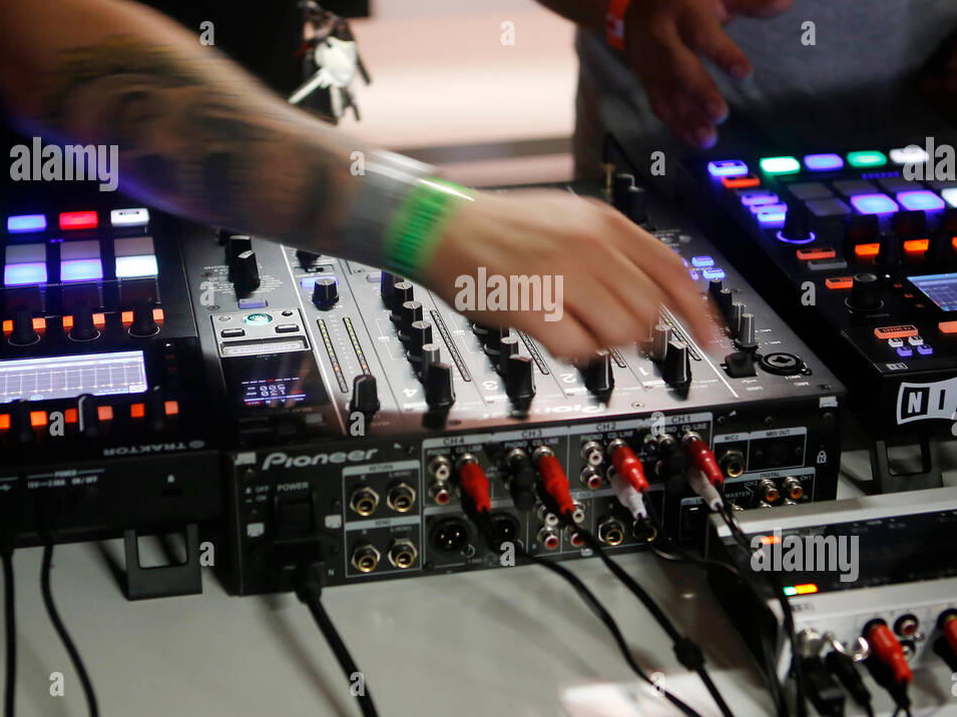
Input: How far apart are the green wristband at (419, 225) and the dj mixer at (477, 416) in real space, point to point in millimeters?
Output: Roughly 124 mm.
Input: Which of these is closer to the viewer: pixel (892, 122) or the dj mixer at (477, 416)?
Output: The dj mixer at (477, 416) is nearer.
Input: Going by depth from the camera, is the red wristband at (625, 0) the nearer one relative to pixel (659, 568)? (yes/no)
Output: No
